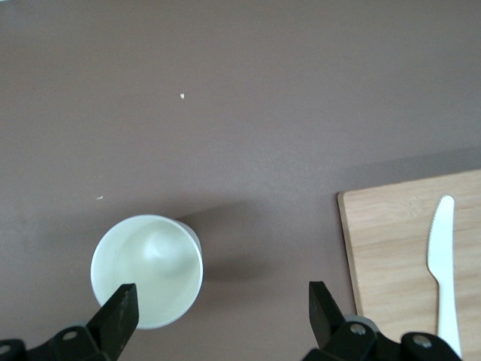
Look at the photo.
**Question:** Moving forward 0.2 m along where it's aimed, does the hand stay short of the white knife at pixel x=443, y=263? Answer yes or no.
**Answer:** No

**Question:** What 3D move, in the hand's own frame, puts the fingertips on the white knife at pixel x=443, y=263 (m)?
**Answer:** right 0.197 / down 0.028 / forward 0.098

